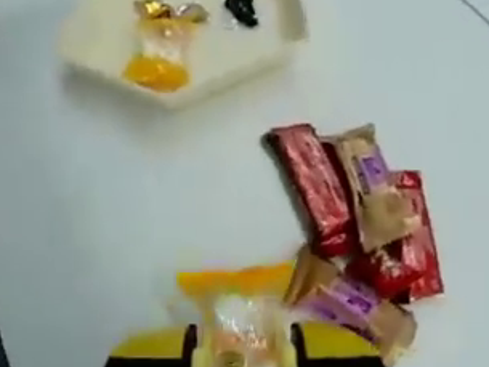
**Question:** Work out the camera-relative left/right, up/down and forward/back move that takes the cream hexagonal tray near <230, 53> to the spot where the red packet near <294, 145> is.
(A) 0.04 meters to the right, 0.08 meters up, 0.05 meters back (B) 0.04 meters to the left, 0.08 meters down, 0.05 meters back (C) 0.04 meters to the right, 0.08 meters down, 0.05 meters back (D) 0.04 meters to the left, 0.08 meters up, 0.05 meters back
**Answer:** (C)

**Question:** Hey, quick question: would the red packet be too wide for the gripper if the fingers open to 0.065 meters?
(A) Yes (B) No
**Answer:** (B)

